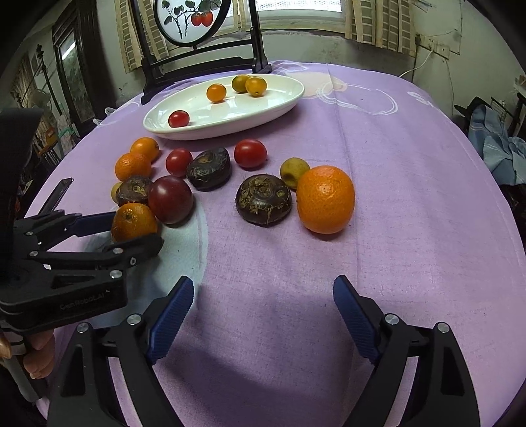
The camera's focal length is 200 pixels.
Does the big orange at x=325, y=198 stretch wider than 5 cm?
No.

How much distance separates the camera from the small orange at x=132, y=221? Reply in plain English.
Approximately 13.3 cm.

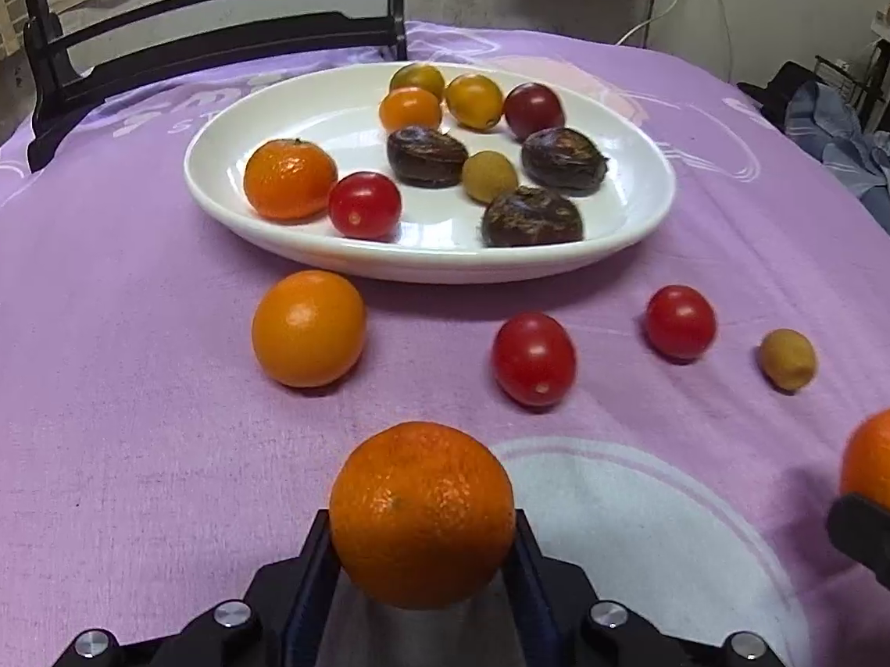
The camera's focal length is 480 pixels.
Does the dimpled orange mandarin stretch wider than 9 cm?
No.

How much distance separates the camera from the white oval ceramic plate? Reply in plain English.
Approximately 26.2 cm.

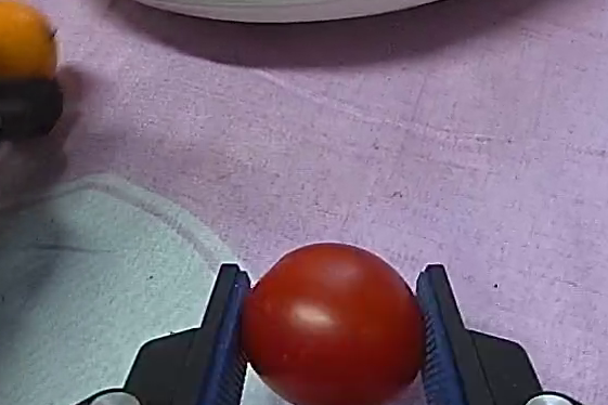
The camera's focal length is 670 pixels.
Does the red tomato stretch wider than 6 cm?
No.

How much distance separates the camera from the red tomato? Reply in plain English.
Approximately 10.2 cm.

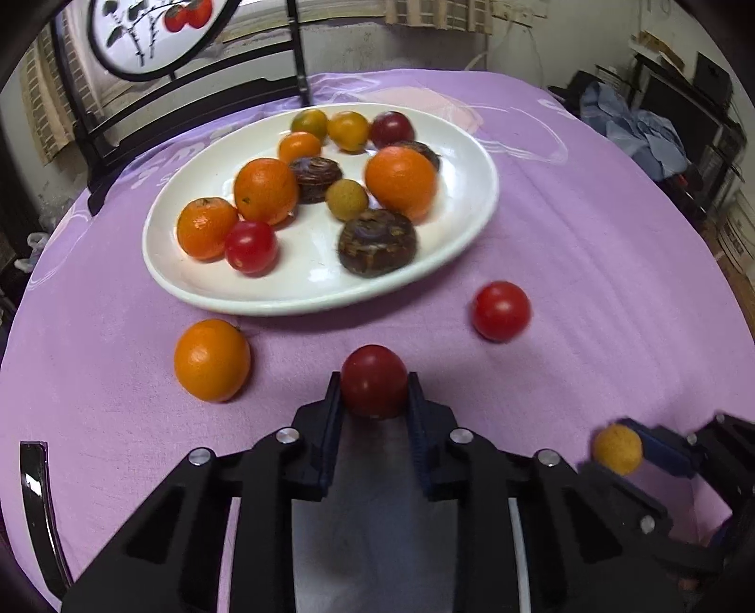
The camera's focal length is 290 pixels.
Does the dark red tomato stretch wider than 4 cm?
No.

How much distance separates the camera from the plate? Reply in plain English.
Approximately 16.1 cm.

